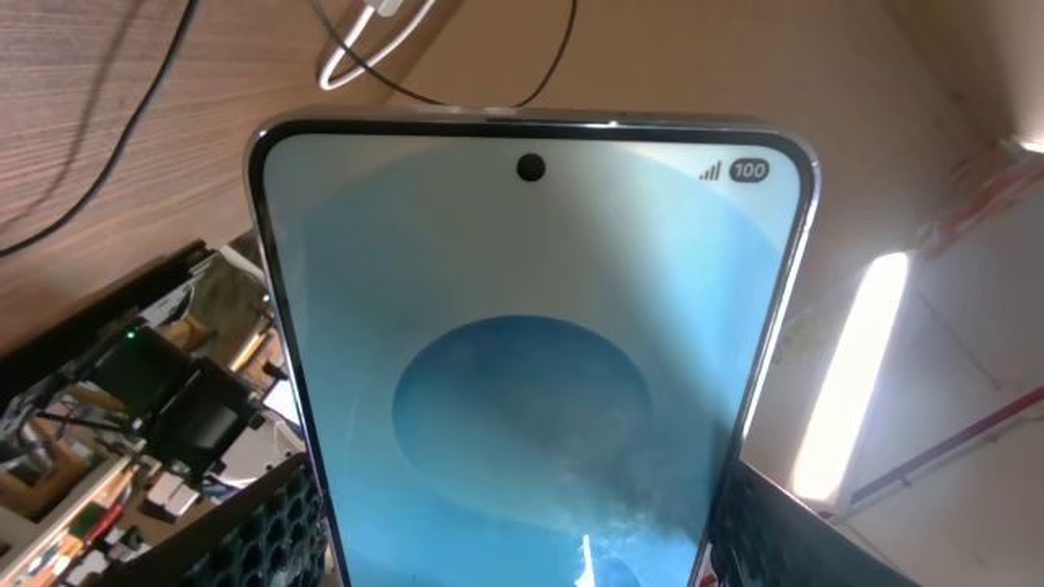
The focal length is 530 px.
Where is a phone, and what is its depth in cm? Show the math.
Position in the image: (530, 268)
Opposite edges: (286, 348), (770, 348)
Apparent size = 770 - 286 = 484 px
Actual size ~ 7.0 cm
Depth = focal length * actual size / apparent size = 530 * 7.0 / 484 = 7.7 cm
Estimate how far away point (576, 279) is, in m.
0.072
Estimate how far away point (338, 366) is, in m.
0.078
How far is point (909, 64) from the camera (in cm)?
73.7
